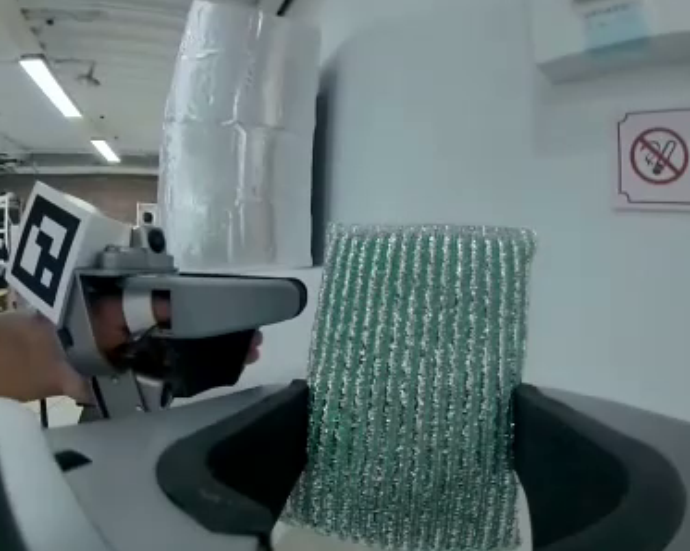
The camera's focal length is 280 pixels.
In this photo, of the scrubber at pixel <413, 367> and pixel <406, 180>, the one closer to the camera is the scrubber at pixel <413, 367>.
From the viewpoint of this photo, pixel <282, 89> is 625 millimeters away.
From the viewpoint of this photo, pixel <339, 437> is 85 millimeters away.
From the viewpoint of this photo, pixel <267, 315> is 164 millimeters away.
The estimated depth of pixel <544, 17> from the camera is 204 millimeters.
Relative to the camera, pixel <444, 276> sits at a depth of 89 millimeters.
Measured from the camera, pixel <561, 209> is 271 millimeters away.
